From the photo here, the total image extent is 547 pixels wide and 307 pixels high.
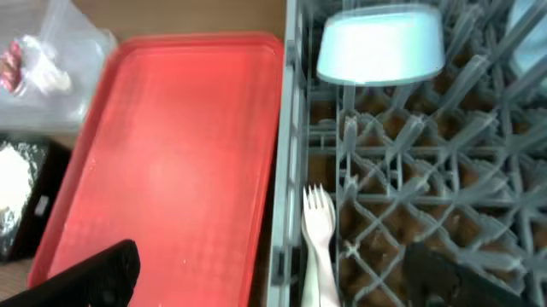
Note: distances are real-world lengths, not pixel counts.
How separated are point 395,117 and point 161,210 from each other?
309mm

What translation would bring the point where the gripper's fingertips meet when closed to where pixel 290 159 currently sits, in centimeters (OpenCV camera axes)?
(1.9, -2.8, 17.1)

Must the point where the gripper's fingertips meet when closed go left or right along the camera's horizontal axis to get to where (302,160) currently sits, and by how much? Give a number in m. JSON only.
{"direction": "right", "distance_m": 0.034}

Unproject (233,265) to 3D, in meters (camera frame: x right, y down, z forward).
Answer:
(-0.042, 0.129, 0.316)

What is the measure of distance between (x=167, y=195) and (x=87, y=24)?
303 millimetres

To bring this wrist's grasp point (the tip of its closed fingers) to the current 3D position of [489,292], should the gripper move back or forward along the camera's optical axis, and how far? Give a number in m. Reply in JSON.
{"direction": "back", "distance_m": 0.034}

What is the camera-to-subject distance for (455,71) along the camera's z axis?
12.32 inches

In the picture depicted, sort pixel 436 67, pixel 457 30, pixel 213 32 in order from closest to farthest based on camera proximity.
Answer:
1. pixel 436 67
2. pixel 457 30
3. pixel 213 32

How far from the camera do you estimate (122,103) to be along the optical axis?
427 millimetres

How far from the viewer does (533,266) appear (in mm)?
241

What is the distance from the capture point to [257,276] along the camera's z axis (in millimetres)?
307

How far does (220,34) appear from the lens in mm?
404

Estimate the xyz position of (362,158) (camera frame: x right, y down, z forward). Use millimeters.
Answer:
(102, 6, 308)

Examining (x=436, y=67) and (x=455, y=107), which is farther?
(x=455, y=107)

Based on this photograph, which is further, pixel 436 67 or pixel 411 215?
pixel 411 215

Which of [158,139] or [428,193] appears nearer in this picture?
[428,193]

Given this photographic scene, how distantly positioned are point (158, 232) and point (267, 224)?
143 millimetres

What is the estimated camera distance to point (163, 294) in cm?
32.5

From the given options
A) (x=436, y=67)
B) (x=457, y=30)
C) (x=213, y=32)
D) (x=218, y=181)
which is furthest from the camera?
(x=213, y=32)

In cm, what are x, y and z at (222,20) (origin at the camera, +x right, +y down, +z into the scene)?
(-7.5, -20.7, 43.2)

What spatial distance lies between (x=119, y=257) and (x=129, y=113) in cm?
38.6

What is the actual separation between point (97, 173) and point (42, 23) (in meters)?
0.29

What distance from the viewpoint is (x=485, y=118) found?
0.22 m

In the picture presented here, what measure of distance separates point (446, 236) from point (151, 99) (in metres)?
0.41

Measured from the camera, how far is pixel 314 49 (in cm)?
35.7

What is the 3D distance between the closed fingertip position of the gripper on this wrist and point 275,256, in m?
0.12

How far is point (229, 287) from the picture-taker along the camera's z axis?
30.9 cm
